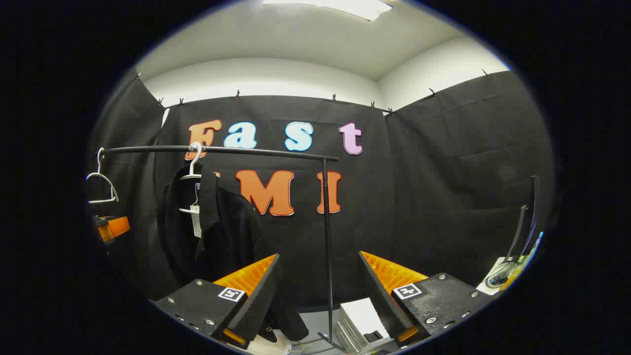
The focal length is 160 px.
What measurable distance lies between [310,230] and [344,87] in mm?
2115

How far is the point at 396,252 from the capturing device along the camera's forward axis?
4.023ft

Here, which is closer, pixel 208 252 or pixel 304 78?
pixel 208 252

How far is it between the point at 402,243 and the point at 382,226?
323 millimetres

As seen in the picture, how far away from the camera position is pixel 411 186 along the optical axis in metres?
1.215

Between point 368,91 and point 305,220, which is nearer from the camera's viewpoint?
point 305,220

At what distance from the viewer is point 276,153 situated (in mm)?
457

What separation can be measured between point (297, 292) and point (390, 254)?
91.2cm

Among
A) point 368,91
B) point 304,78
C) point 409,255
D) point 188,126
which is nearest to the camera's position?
point 188,126

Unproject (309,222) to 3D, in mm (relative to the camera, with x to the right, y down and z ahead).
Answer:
(-51, 322, 1066)

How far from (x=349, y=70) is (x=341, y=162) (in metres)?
2.171

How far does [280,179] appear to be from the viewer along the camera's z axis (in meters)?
1.049

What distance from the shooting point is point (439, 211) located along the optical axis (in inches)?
36.81

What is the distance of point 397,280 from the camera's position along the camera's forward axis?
0.081 m

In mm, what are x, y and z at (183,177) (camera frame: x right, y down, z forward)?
(-349, -11, 302)

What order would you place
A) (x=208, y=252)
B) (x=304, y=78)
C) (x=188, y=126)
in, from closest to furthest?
(x=208, y=252) → (x=188, y=126) → (x=304, y=78)

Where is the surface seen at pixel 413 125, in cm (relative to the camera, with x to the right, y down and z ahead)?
(88.2, -58.1, 116.8)

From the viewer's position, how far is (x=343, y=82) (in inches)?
73.28

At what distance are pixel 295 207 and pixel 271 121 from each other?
0.750m

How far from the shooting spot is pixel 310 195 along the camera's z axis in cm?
109.3

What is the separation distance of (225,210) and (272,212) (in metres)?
0.764

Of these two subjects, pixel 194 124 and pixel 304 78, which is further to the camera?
pixel 304 78

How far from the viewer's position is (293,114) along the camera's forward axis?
114.6 centimetres
